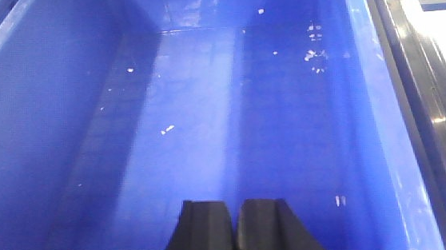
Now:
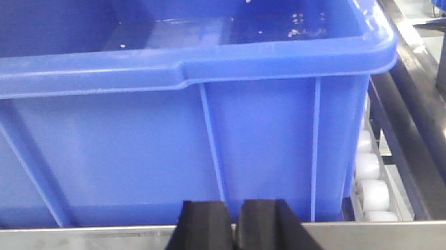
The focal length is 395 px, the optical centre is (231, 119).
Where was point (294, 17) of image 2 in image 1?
[311, 30]
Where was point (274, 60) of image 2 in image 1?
out of view
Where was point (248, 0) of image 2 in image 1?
[260, 11]
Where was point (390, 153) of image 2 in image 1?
hidden
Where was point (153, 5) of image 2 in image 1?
[159, 17]
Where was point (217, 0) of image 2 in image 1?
[227, 10]
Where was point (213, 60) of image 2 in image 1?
out of view
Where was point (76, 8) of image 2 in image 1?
[79, 44]
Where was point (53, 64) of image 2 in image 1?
out of view
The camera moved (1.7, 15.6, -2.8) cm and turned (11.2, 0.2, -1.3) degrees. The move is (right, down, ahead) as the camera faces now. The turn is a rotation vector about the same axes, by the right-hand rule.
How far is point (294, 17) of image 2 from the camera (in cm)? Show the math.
Same point in image 1: (311, 30)
Lens distortion: small
Without the rotation = (311, 30) rotated by (-11.2, -0.2, 1.3) degrees = (309, 110)
Parallax in y = 110 − 17 = 93 px
Pixels from centre = 110 − 119 = -9 px
Depth = (focal length × move down − pixels from centre × move ahead) / parallax = (395 × 15.6 − (-9) × (-2.8)) / 93 = (6162 − 25.2) / 93 = 6136.8 / 93 = 66.0 cm
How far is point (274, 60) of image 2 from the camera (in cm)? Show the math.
Same point in image 1: out of view, so can't triangulate
Estimated depth ≈ 21.2 cm
